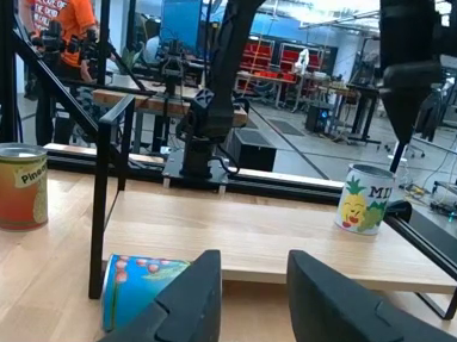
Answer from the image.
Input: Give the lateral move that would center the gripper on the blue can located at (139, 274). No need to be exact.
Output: 8 cm to the left to line up with the blue can located at (139, 274).
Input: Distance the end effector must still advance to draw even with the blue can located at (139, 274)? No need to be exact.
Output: 19 cm more.
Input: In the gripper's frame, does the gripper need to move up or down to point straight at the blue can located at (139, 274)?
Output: For pointing at the blue can located at (139, 274), the required vertical shift in the gripper's own frame is down.
